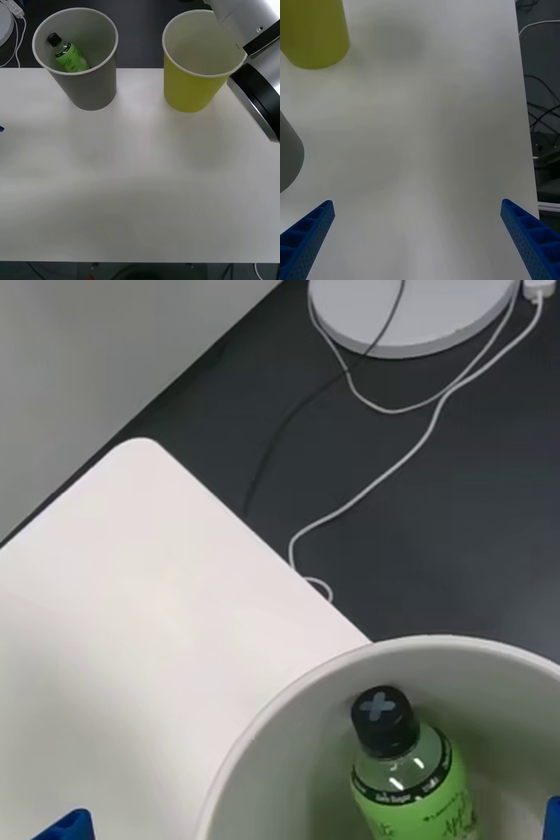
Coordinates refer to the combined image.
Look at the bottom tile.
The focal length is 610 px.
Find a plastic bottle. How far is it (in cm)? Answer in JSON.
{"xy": [416, 809], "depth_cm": 30.6}
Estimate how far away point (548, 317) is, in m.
1.519
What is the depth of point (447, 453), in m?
1.435
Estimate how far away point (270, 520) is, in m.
1.485
